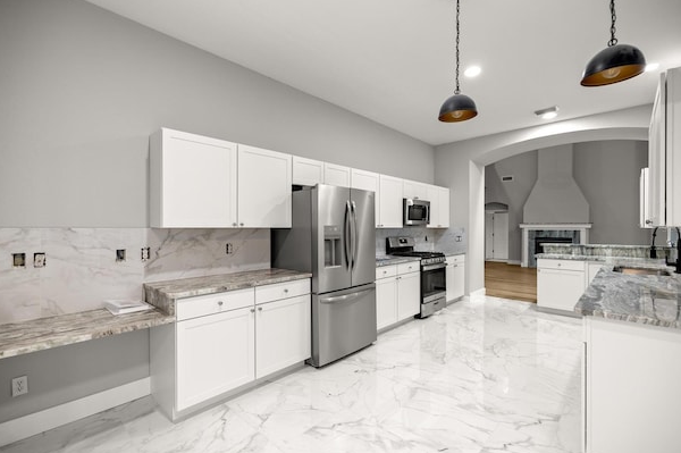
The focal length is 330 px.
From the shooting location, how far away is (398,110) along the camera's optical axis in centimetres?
480

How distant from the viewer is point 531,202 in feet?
36.6

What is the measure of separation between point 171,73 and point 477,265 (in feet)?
19.1

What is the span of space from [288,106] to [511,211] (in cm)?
1058

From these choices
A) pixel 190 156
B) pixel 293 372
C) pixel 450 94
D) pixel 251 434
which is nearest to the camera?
pixel 251 434

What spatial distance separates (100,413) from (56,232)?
1383 mm

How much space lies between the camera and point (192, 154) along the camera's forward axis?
2644mm

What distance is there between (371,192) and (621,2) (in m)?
2.52

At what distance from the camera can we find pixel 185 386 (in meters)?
2.34

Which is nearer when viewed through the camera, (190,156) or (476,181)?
(190,156)

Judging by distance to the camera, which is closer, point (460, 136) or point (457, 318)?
point (457, 318)

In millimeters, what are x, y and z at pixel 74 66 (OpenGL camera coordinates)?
(-1937, 1165, -2396)

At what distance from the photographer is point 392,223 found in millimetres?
4893

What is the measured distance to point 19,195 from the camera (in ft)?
7.15

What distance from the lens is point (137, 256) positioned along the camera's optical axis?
266 centimetres

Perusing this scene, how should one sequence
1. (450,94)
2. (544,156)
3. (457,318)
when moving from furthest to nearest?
(544,156) > (457,318) > (450,94)

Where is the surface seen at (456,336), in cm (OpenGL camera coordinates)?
(147, -139, -416)

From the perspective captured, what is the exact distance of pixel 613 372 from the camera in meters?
1.73

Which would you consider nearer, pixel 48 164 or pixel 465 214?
pixel 48 164

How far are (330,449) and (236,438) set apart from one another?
25.0 inches

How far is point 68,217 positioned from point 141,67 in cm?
134

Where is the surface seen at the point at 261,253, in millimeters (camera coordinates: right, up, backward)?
(-841, -291, -3510)

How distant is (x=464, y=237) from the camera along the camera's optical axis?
626cm
